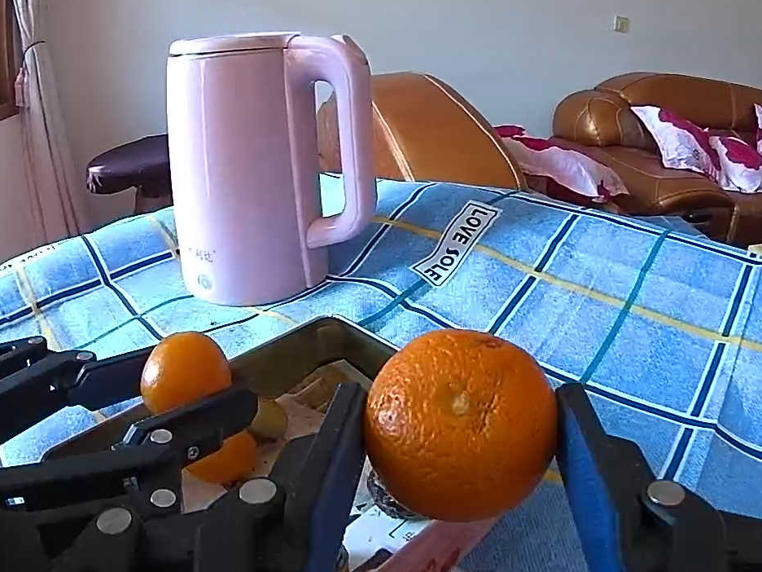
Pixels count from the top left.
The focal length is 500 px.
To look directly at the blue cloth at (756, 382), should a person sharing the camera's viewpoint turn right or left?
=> right
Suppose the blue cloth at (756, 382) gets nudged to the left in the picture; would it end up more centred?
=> yes
